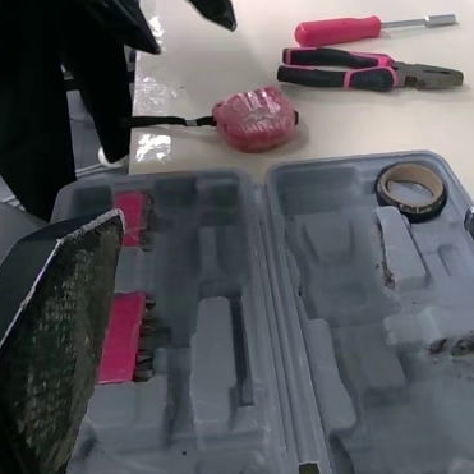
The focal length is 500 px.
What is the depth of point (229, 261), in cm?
27.8
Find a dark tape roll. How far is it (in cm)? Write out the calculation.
Position in the image: (408, 171)
Endpoints: (381, 173), (443, 207)
Span in the image = √((443 - 381)² + (207 - 173)²) = 71 px
Physical span ≈ 4.2 cm
Depth = focal length × physical span / span in the image = 500 × 4.2 / 71 = 29.6 cm
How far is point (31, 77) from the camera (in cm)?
82.8
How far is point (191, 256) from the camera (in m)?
0.280
